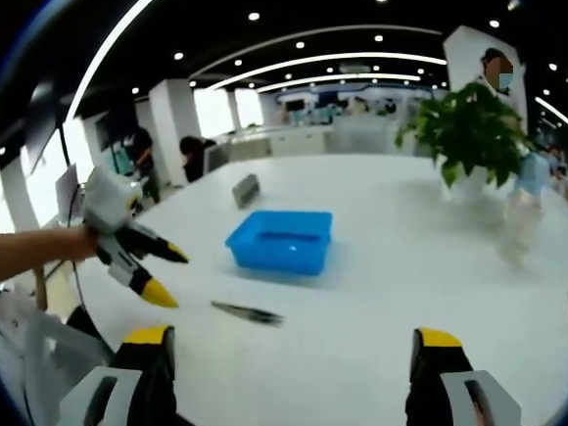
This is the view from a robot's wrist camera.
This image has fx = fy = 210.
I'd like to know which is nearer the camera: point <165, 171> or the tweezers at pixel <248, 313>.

tweezers at pixel <248, 313>

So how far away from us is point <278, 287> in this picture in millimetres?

307

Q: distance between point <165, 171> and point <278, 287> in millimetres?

5223

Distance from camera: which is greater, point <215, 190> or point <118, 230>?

point <215, 190>

